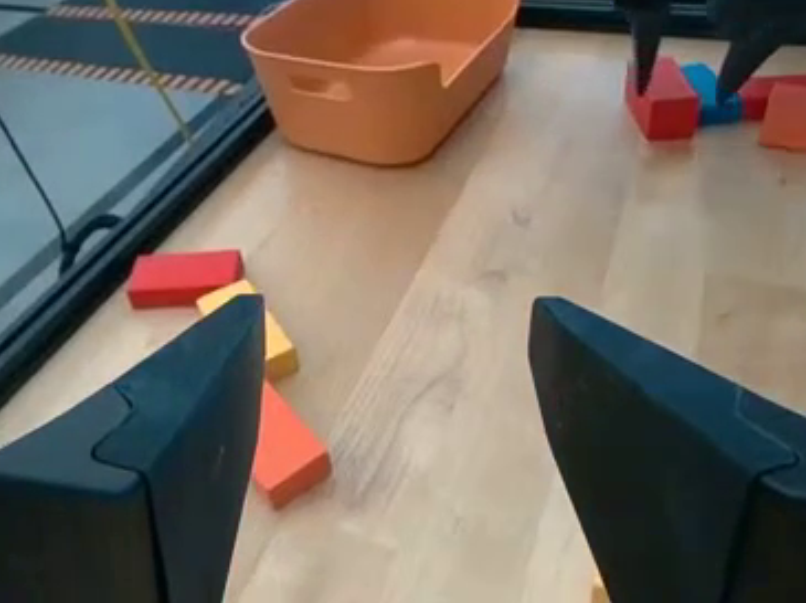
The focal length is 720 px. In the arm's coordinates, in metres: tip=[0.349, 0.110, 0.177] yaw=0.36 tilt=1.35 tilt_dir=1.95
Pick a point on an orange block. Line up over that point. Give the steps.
Orange block: at (791, 131)
Spot straight below the gripper: below the image
Gap right in the image ≈ 0.250 m
Gap up in the image ≈ 0.303 m
Image right, in the arm's axes = (cos(yaw), sin(yaw)) = (cos(0.36), sin(0.36)) = (0.936, 0.352)
Image up, in the arm's axes = (-sin(yaw), cos(yaw)) = (-0.352, 0.936)
Move = gap right · image right + gap up · image up = 0.250 · (0.936, 0.352) + 0.303 · (-0.352, 0.936) = (0.127, 0.372) m
Goal = tip + move = (0.349, 0.110) + (0.127, 0.372) = (0.476, 0.482) m
Distance to move = √(0.127² + 0.372²) = 0.393 m
Lined up already (within 0.02 m)? 0.393 ≥ 0.02, so no
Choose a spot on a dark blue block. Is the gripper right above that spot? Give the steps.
Dark blue block: at (716, 115)
Spot straight below the gripper: below the image
Gap right in the image ≈ 0.222 m
Gap up in the image ≈ 0.341 m
Image right, in the arm's axes = (cos(yaw), sin(yaw)) = (cos(0.36), sin(0.36)) = (0.936, 0.352)
Image up, in the arm's axes = (-sin(yaw), cos(yaw)) = (-0.352, 0.936)
Move = gap right · image right + gap up · image up = 0.222 · (0.936, 0.352) + 0.341 · (-0.352, 0.936) = (0.088, 0.397) m
Goal = tip + move = (0.349, 0.110) + (0.088, 0.397) = (0.437, 0.507) m
Distance to move = √(0.088² + 0.397²) = 0.407 m
Lined up (within 0.02 m)? 0.407 ≥ 0.02, so no
